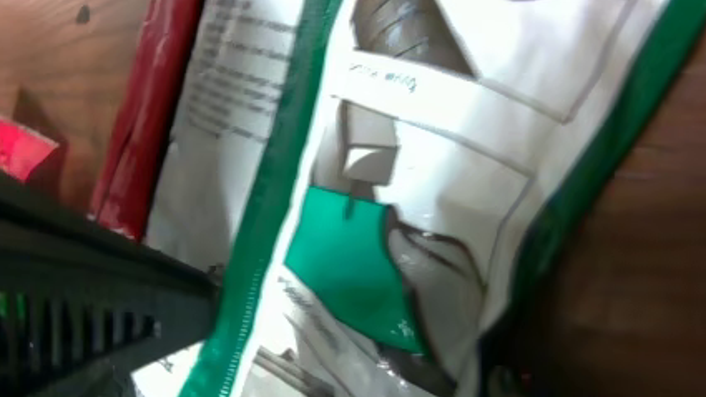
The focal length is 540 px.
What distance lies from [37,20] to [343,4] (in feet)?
0.94

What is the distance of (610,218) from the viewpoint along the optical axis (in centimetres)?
9.2

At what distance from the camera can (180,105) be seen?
0.553 feet

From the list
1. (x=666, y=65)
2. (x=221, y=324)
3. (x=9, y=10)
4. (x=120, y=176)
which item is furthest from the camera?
(x=9, y=10)

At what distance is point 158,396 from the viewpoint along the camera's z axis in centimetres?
14.3

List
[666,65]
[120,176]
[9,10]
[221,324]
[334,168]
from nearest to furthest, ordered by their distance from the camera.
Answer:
[666,65] < [334,168] < [221,324] < [120,176] < [9,10]

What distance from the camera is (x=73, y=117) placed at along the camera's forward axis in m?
0.25

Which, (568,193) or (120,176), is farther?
(120,176)

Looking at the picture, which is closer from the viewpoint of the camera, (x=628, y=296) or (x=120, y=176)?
(x=628, y=296)

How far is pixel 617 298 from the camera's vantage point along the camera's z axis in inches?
3.52

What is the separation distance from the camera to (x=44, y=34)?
0.30 metres

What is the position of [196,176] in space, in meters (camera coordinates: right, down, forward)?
(-0.045, -0.006, 0.151)

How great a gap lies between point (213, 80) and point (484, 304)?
0.10 meters

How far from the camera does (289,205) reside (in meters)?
0.12

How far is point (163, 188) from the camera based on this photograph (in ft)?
0.55

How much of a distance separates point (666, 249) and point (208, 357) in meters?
0.10

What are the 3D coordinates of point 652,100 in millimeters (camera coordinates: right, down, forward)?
(46, -15, 89)

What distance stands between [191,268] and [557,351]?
9.1cm

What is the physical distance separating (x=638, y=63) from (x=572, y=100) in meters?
0.01

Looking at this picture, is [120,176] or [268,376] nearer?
[268,376]

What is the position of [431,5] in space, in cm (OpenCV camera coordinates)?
(1.4, -3.5, 10.0)

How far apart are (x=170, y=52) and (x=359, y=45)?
94mm

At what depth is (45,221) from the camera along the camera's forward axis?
0.12m
